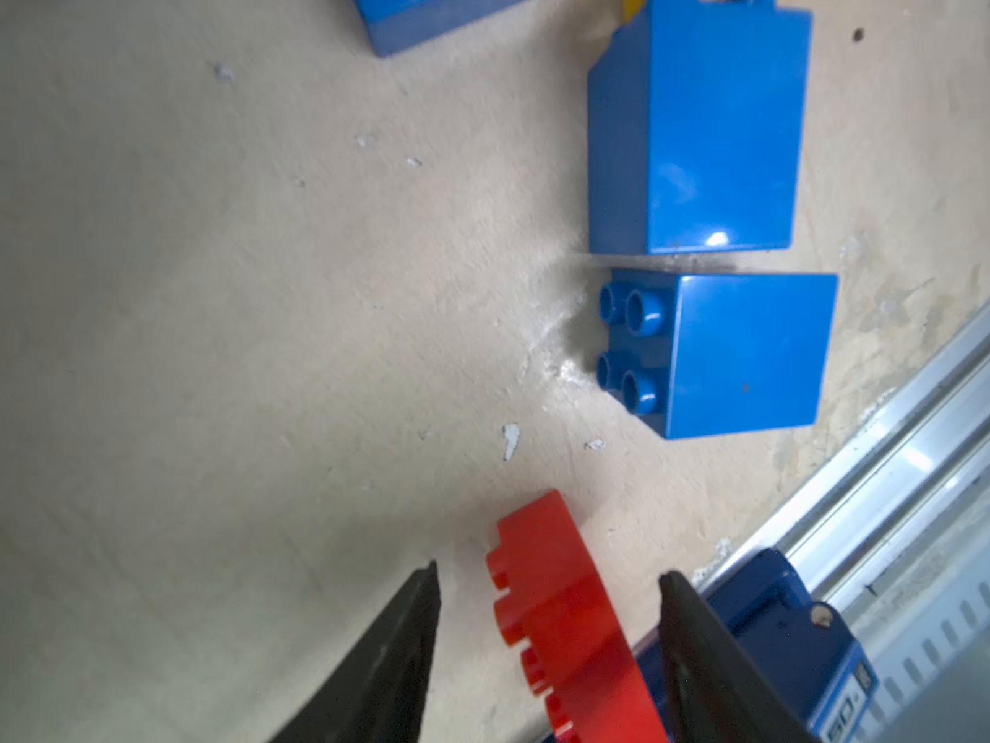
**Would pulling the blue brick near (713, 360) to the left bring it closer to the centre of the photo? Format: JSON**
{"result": "yes"}

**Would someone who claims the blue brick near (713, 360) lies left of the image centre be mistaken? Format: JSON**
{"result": "yes"}

